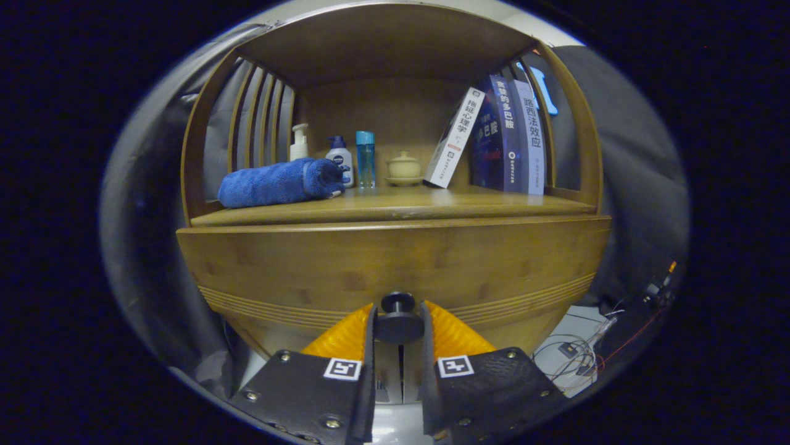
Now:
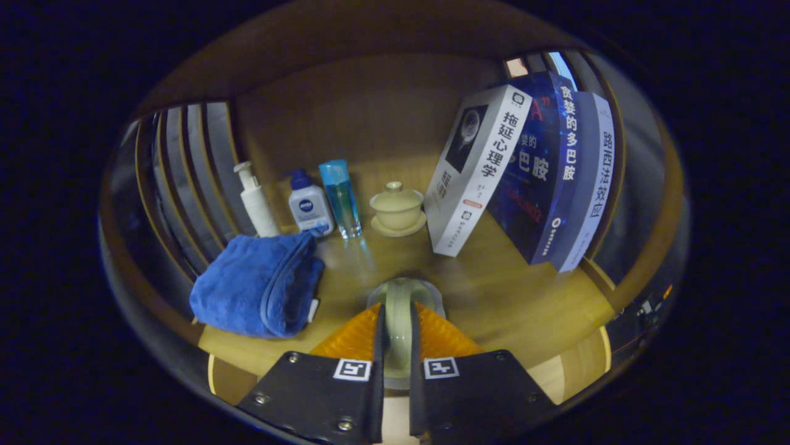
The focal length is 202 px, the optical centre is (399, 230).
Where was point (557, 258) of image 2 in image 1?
[523, 184]
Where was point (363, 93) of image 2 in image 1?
[389, 102]
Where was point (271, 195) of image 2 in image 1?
hidden
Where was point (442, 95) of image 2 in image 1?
[439, 107]
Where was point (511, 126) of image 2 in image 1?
[472, 106]
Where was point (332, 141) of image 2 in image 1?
[363, 129]
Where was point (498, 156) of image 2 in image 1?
[467, 121]
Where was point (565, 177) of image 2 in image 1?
[507, 126]
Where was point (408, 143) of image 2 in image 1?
[415, 136]
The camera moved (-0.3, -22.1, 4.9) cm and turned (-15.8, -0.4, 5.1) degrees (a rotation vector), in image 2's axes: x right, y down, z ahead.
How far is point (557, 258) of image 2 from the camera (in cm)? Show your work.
Match in image 1: (523, 184)
Lens distortion: too large to triangulate
Depth ~ 19.8 cm
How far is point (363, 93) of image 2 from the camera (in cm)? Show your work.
Match in image 1: (389, 102)
Lens distortion: too large to triangulate
Depth ~ 25.9 cm
